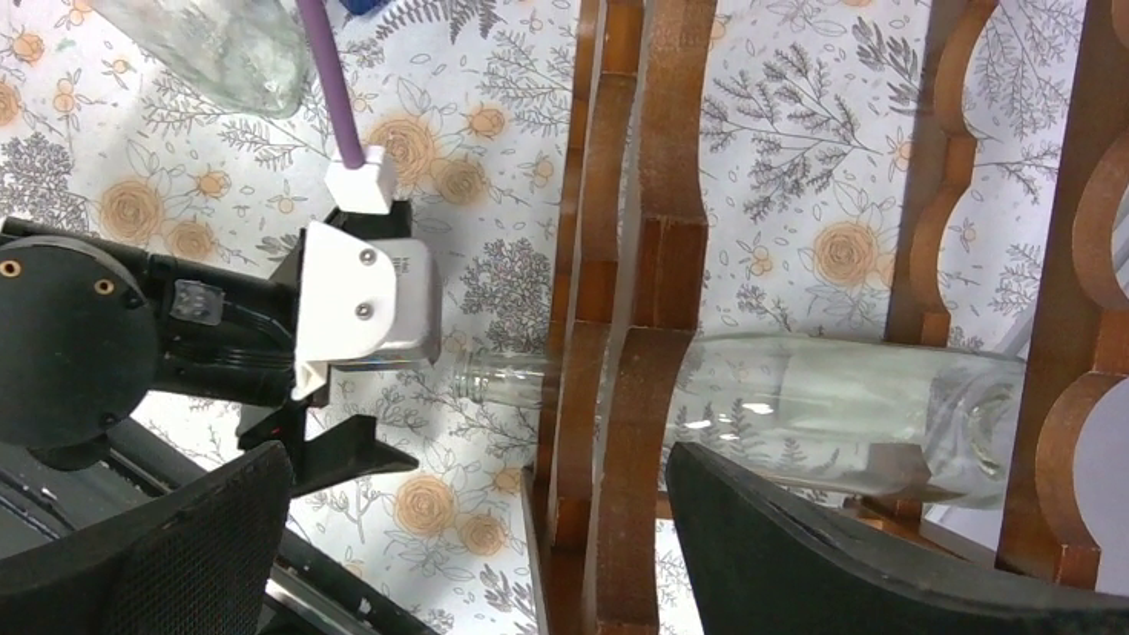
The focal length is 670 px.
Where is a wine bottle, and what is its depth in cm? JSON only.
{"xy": [824, 417], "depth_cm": 35.2}
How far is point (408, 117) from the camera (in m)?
0.40
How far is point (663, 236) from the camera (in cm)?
15.1
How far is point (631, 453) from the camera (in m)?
0.17
